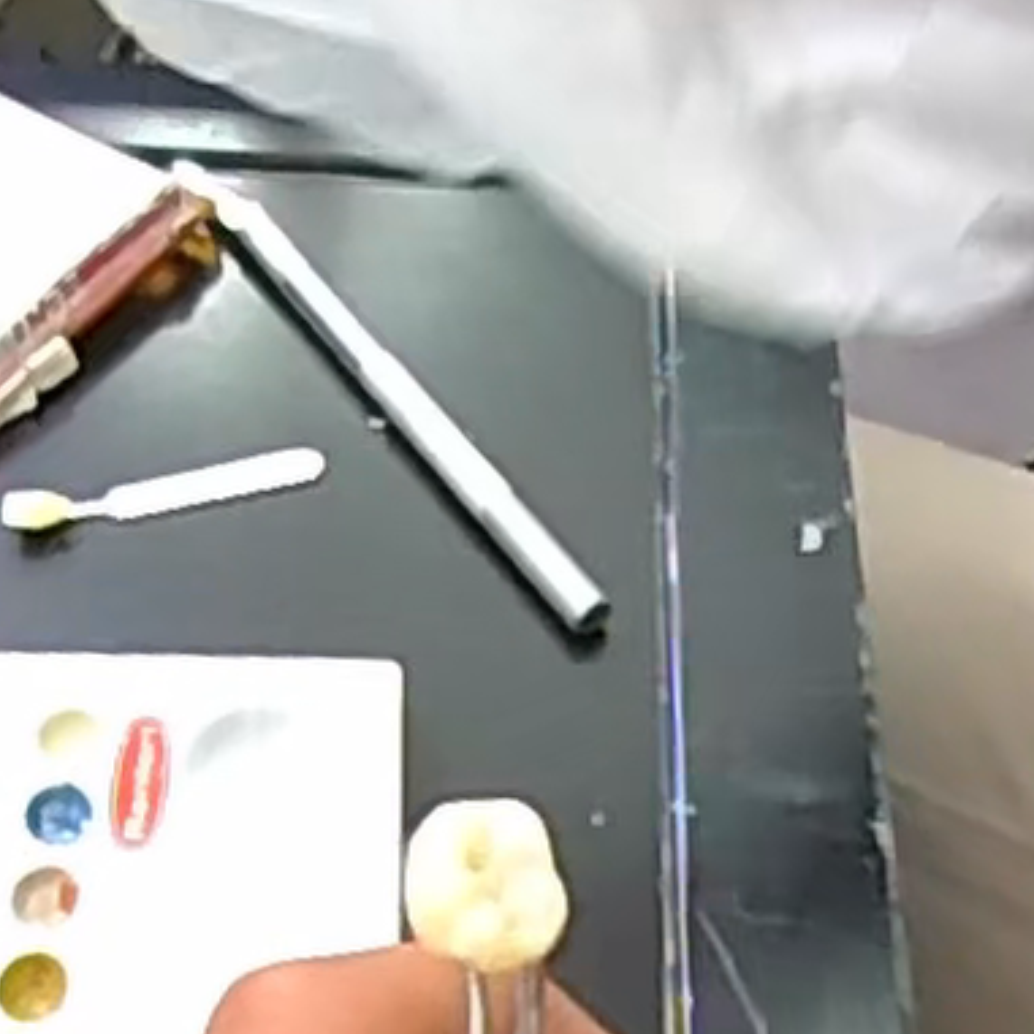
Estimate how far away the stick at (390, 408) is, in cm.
35.7
